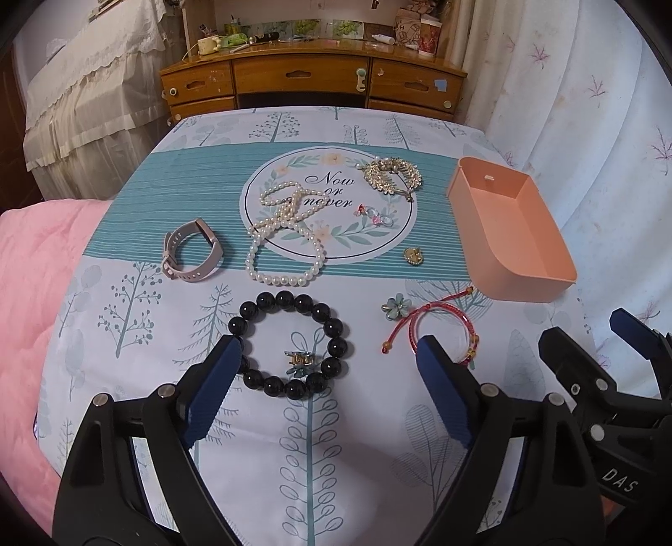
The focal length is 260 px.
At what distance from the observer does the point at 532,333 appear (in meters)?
0.193

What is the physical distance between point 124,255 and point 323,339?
24.9 centimetres

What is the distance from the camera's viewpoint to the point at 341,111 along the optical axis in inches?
17.03

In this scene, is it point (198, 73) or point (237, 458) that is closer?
point (237, 458)

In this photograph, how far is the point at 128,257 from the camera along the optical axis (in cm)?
23.1

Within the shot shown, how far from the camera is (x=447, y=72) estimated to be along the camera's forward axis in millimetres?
648

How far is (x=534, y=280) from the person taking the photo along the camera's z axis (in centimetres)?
18.0

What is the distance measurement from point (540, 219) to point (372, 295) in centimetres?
25.2

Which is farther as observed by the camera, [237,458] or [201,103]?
[201,103]

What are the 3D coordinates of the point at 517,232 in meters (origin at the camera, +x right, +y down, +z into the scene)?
(0.243, -0.042, 0.268)

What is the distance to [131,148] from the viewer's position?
82.7 cm

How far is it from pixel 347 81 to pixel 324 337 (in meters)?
0.887

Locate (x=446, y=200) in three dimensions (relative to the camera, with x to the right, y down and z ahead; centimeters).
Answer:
(14.5, -7.9, 29.2)

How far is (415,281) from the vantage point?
0.739ft

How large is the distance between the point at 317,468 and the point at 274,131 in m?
0.443

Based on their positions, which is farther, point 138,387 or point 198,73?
point 198,73

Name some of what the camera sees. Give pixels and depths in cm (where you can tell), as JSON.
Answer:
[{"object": "gold brooch", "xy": [392, 177], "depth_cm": 31.2}, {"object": "pearl strand", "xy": [285, 234]}, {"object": "watch band", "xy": [191, 255]}, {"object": "small flower charm", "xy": [394, 307], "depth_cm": 20.9}, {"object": "black bead bracelet", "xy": [290, 344]}, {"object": "gold pendant", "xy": [414, 256], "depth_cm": 23.6}]

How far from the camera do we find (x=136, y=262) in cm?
22.8
